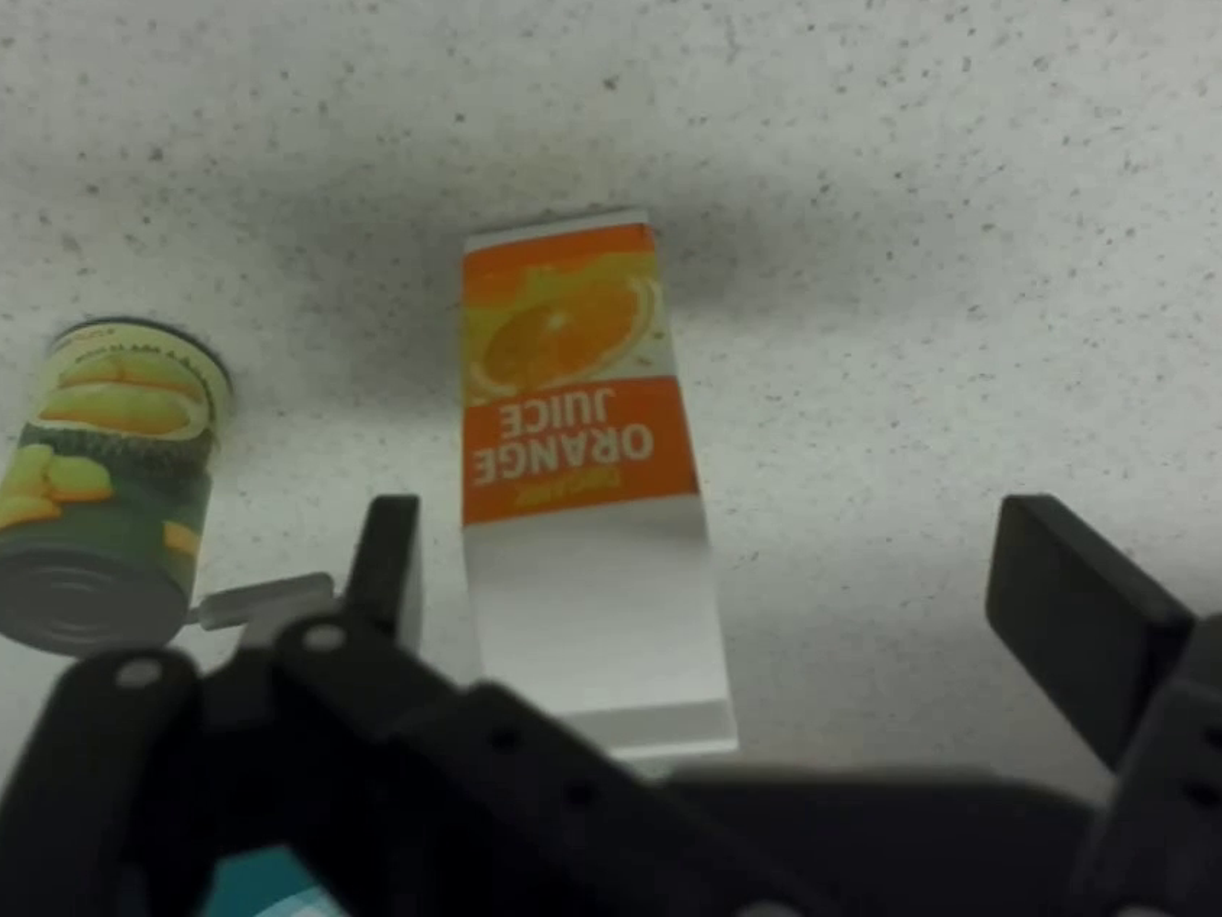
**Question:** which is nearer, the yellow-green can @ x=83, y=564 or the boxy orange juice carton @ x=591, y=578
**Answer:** boxy orange juice carton

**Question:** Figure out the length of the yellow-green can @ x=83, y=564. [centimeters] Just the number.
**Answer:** 7.3

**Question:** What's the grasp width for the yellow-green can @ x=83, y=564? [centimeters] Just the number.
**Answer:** 3.9

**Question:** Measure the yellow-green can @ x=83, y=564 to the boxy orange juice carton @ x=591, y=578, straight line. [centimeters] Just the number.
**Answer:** 9.9

